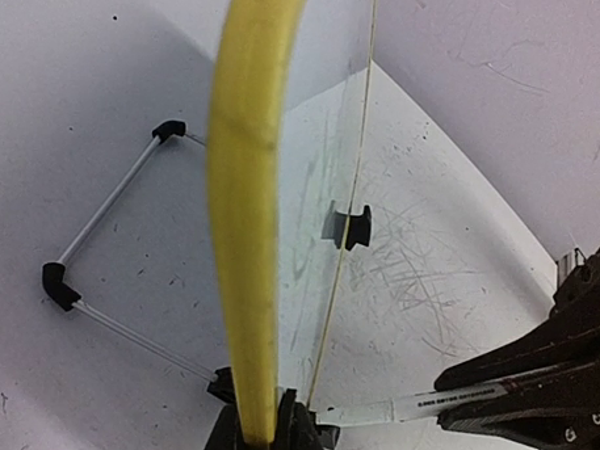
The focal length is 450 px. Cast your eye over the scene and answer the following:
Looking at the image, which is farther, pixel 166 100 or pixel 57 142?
pixel 166 100

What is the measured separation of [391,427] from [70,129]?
11.15 inches

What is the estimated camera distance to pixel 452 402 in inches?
5.97

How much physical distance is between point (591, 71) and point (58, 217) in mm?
622

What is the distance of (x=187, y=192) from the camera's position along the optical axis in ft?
0.931

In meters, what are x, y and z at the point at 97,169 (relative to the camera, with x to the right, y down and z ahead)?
(-0.123, -0.033, 0.252)

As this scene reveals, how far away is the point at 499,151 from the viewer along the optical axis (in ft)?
1.969

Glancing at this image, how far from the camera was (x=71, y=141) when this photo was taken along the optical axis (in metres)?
0.251

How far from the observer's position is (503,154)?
23.57 inches

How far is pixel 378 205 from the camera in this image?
40.0 cm

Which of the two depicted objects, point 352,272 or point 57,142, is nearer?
point 57,142

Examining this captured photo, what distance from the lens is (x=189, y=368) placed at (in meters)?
0.219

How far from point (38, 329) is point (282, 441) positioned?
0.523ft

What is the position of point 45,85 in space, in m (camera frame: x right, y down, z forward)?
(-0.174, -0.093, 0.260)

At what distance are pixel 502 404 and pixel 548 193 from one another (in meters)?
0.539

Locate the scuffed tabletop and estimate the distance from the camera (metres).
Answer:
(435, 265), 0.399 metres

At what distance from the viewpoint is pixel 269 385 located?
62 mm

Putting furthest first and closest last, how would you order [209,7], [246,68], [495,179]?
[495,179], [209,7], [246,68]
